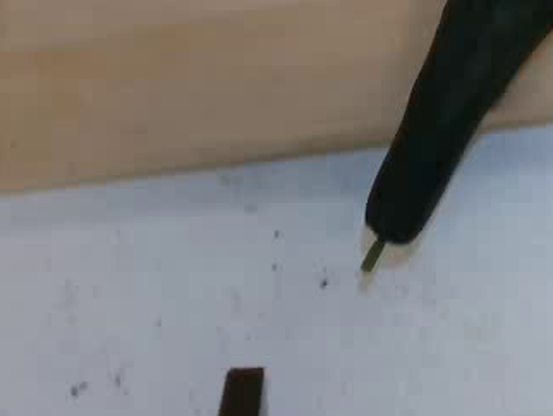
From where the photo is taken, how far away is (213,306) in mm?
352

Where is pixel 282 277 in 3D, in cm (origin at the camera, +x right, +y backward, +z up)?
(0.2, -34.7, -2.3)

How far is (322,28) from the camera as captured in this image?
34.9cm

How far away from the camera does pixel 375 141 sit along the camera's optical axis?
0.34 meters

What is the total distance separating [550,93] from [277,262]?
104 mm

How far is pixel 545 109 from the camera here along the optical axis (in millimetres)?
328

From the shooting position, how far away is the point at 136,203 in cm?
36.4

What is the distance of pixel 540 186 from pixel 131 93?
143 mm

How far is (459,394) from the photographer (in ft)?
1.07

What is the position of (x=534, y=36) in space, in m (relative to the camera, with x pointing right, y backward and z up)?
(0.076, -0.307, 0.051)

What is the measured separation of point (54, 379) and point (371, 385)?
0.366 feet

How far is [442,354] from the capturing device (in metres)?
0.33

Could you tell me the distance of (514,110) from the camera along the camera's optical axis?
33.0cm

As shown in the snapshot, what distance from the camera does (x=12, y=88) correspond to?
37.7 centimetres

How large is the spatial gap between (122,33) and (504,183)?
0.14 metres

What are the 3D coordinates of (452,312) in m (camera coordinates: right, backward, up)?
(0.056, -0.331, -0.033)

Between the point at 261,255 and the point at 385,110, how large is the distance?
0.06 metres

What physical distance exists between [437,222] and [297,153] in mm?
52
